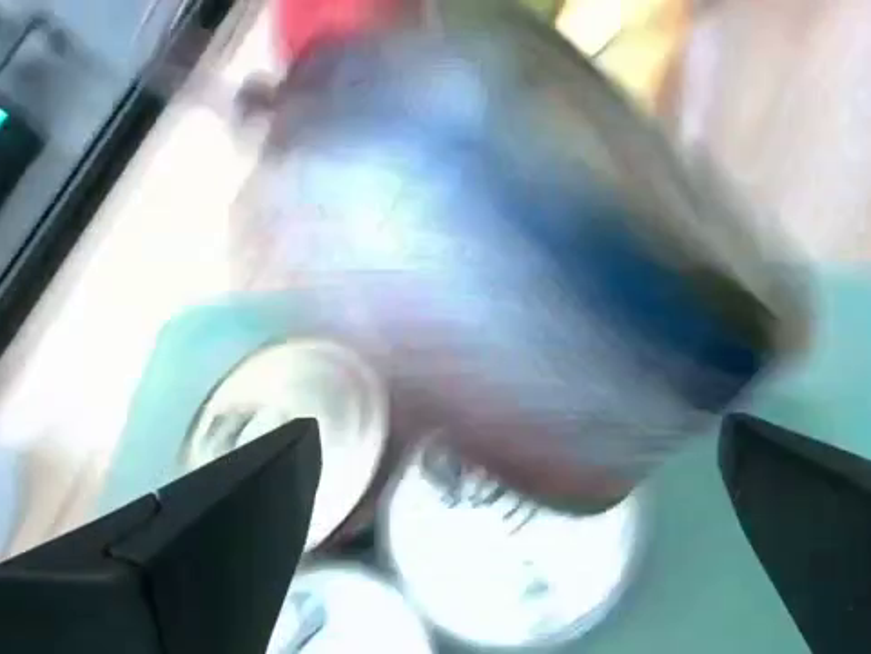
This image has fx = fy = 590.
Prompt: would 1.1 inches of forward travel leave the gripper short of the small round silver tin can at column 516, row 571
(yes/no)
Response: yes

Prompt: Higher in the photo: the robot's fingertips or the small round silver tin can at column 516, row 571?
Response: the robot's fingertips

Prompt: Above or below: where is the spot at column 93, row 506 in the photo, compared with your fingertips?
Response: below

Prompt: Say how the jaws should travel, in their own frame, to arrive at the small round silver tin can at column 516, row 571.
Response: 0.3 inches to the right, then 3.5 inches down, then 2.5 inches forward

